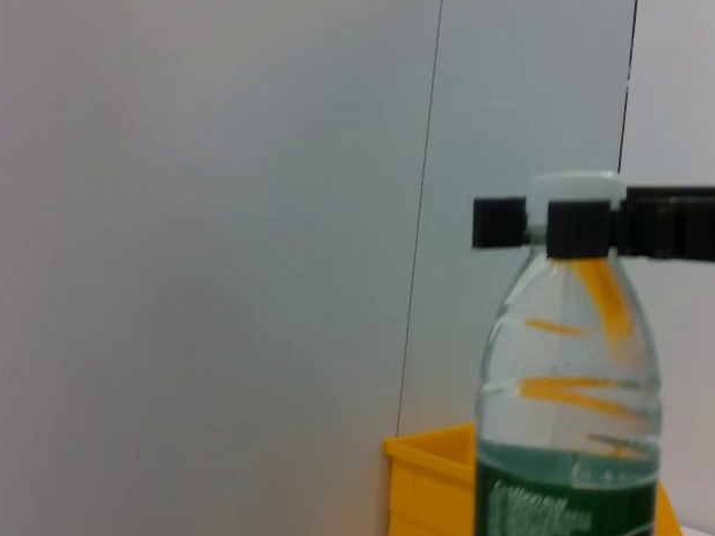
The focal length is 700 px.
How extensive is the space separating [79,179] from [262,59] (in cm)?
15.5

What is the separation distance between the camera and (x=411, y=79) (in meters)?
0.59

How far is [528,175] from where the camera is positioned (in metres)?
0.75

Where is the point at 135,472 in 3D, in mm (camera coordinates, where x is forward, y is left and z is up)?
(427, 135, -124)

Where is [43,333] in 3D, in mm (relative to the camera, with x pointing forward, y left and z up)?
(379, 170, -35)

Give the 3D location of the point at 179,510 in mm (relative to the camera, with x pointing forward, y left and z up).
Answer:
(452, 115, -156)

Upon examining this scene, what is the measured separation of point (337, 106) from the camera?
53.1cm

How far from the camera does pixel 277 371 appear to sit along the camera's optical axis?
0.50 meters

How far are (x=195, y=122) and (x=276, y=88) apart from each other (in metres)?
0.07

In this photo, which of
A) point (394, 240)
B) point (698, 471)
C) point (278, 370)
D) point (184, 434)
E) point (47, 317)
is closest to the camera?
point (47, 317)

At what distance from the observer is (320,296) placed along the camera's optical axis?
0.53 meters

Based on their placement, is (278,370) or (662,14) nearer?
(278,370)

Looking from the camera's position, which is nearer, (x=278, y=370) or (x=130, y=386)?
(x=130, y=386)

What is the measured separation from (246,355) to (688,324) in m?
0.60

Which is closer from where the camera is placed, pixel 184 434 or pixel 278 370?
pixel 184 434

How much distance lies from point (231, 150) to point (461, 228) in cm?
27.7

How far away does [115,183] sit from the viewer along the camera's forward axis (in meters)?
0.40

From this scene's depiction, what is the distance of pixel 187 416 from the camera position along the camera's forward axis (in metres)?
0.45

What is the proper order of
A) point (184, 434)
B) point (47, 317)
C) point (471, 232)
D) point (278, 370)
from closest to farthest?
1. point (47, 317)
2. point (184, 434)
3. point (278, 370)
4. point (471, 232)

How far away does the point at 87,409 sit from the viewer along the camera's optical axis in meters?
0.40

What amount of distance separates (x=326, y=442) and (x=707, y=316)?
0.53 meters

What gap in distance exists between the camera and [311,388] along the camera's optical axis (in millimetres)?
531

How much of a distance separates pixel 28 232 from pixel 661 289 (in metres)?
0.75
